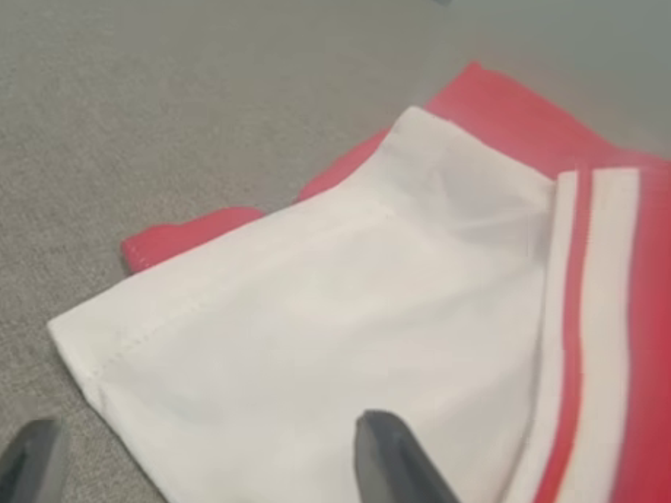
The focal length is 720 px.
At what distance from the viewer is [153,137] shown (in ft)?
0.833

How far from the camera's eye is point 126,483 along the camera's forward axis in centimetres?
15.3

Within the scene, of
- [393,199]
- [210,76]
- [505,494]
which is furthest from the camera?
[210,76]

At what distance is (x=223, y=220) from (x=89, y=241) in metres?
0.043

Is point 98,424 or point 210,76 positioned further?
point 210,76

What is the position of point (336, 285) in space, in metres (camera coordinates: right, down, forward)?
(0.000, 0.009, 0.202)

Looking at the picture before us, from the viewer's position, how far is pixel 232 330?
0.612ft

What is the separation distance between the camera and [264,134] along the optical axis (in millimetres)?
273

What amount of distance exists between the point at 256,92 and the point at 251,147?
4.3cm

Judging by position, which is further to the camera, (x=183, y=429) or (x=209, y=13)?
(x=209, y=13)

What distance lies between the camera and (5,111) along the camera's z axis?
24.4cm

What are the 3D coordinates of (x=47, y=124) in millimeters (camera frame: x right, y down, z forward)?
(-100, -45, 244)

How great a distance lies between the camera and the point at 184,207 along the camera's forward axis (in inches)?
8.97

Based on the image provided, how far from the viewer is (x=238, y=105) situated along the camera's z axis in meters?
0.285

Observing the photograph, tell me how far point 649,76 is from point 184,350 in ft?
1.932

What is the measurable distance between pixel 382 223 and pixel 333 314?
0.042 meters

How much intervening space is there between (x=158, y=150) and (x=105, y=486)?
130 mm

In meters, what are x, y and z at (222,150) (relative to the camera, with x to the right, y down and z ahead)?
(-0.040, -0.036, 0.257)

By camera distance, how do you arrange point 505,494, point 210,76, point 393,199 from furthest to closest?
point 210,76 → point 393,199 → point 505,494

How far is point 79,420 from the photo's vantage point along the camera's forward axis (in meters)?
0.161

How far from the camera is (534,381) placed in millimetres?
185

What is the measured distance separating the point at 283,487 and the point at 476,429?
0.047m

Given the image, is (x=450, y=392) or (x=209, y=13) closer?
(x=450, y=392)
